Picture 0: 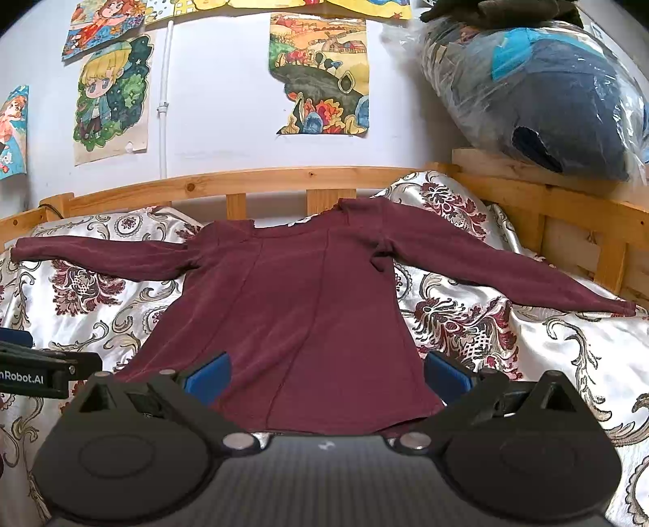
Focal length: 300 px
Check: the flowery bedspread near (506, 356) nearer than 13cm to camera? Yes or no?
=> no
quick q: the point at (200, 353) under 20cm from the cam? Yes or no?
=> no
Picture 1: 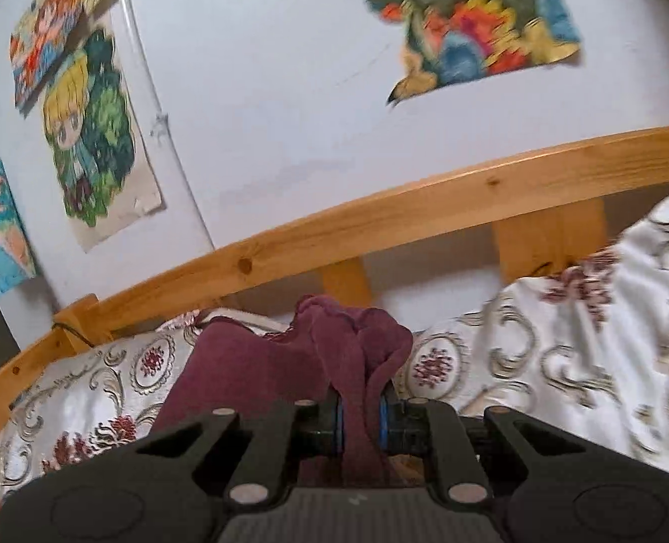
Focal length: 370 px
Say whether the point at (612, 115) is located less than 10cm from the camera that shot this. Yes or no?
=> no
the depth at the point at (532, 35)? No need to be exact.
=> 31cm
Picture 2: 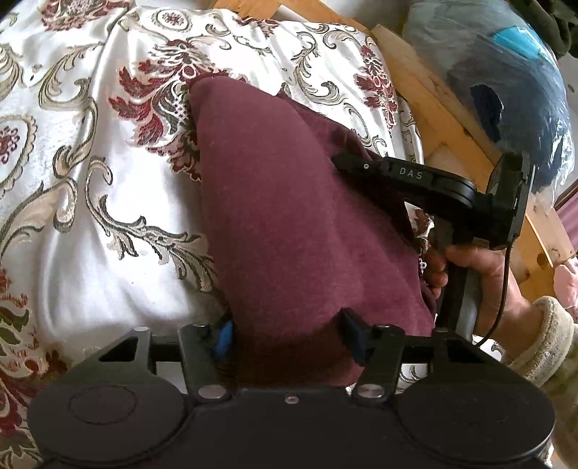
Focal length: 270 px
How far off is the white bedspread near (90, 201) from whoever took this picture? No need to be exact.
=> 14cm
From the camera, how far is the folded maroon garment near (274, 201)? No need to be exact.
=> 16cm
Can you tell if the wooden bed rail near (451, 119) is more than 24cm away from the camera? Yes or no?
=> yes
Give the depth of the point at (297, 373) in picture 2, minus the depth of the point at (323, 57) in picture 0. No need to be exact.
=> -49cm
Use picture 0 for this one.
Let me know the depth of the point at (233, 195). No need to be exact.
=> 66cm
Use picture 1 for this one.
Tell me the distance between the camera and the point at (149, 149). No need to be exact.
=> 49cm
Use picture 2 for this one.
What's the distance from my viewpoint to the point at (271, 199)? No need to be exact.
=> 16cm
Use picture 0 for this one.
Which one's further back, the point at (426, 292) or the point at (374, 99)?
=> the point at (374, 99)
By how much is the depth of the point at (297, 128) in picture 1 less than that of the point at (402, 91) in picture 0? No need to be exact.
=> 26cm
